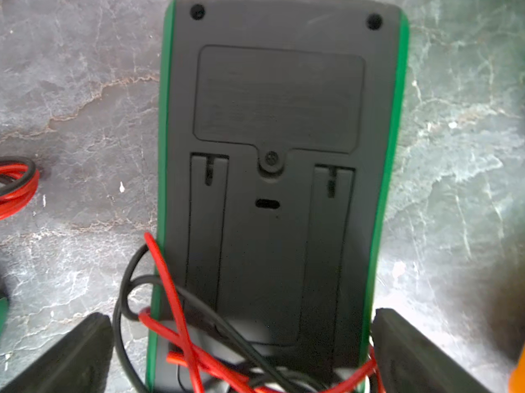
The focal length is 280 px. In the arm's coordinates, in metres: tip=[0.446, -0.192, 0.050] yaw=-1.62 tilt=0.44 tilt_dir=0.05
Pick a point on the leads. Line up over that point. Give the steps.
Leads: at (232, 386)
Spot straight below the gripper: (242, 329)
Error right in the image ≈ -0.002 m
Error up in the image ≈ -0.015 m
Image right, in the arm's axes = (cos(yaw), sin(yaw)) = (cos(-1.62), sin(-1.62)) = (-0.049, -0.999)
Image up, in the arm's axes = (-sin(yaw), cos(yaw)) = (0.999, -0.049)
Move = error right × image right + error up × image up = -0.002 × (-0.049, -0.999) + (-0.015) × (0.999, -0.049) = (-0.015, 0.003) m
New position = tip + move = (0.446, -0.192) + (-0.015, 0.003) = (0.431, -0.189) m
Length of the move = √((-0.015)² + 0.003²) = 0.015 m
Lined up already (within 0.02 m)? 0.015 < 0.02, so yes
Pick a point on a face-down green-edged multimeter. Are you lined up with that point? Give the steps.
Face-down green-edged multimeter: at (280, 149)
Spot straight below the gripper: (242, 329)
Error right in the image ≈ 0.013 m
Error up in the image ≈ 0.058 m
Image right, in the arm's axes = (cos(yaw), sin(yaw)) = (cos(-1.62), sin(-1.62)) = (-0.049, -0.999)
Image up, in the arm's axes = (-sin(yaw), cos(yaw)) = (0.999, -0.049)
Move = error right × image right + error up × image up = 0.013 × (-0.049, -0.999) + 0.058 × (0.999, -0.049) = (0.057, -0.016) m
New position = tip + move = (0.446, -0.192) + (0.057, -0.016) = (0.503, -0.208) m
Length of the move = √(0.057² + (-0.016)²) = 0.059 m
Lined up (within 0.02 m)? 0.059 ≥ 0.02, so no
